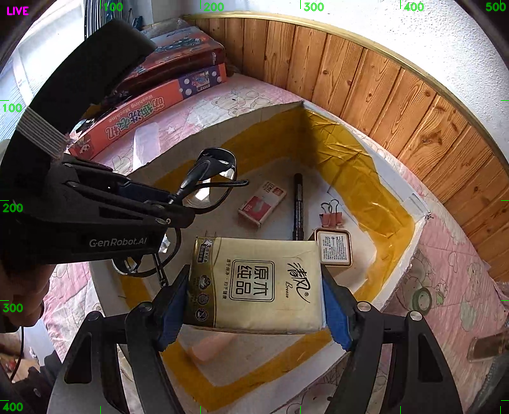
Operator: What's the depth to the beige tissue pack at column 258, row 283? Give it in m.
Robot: 0.10 metres
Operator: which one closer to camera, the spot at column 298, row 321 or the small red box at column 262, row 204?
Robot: the spot at column 298, row 321
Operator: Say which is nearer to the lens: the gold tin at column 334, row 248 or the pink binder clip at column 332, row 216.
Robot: the gold tin
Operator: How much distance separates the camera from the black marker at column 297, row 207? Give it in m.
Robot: 0.26 metres
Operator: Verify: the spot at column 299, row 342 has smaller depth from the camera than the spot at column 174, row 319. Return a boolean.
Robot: false
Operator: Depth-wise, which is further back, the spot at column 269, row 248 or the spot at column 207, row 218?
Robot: the spot at column 207, row 218
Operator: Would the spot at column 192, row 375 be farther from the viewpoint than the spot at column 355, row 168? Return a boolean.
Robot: false
